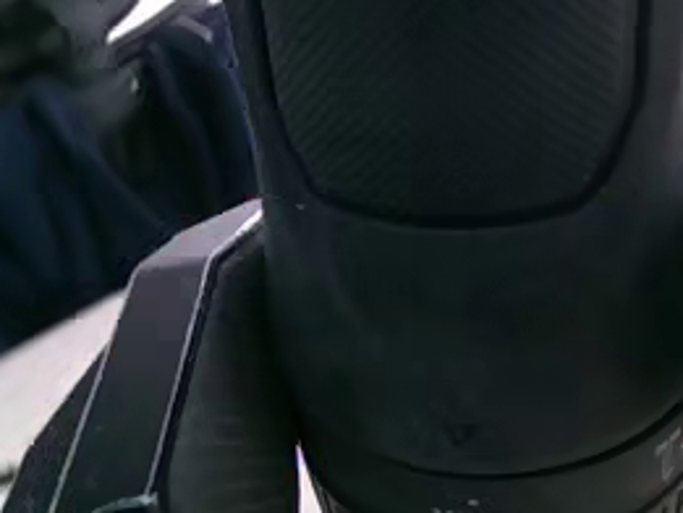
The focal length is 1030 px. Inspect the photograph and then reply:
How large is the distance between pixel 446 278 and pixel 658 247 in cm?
1.6

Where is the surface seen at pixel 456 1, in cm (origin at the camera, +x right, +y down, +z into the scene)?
(0.7, -1.5, 6.1)

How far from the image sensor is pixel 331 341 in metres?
0.08

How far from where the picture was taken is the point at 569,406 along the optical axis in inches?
3.11

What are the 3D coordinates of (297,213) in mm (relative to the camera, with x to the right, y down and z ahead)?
(-3, -3, 75)

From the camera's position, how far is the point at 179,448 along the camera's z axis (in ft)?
0.22

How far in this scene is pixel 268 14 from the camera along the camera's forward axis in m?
0.07

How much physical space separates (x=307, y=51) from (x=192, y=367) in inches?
0.91

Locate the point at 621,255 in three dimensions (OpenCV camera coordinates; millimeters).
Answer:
(20, 0, 73)

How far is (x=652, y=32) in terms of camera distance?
6.4 centimetres

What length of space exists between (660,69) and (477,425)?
0.101 ft

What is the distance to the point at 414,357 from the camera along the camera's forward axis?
0.253ft

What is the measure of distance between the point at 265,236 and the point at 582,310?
0.082 ft

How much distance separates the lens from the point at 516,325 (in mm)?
74

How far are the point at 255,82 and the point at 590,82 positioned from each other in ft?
0.07

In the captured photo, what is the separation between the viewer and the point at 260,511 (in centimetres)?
8.0

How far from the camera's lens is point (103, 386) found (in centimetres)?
7.3

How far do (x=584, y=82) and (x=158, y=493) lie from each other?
3.7 cm
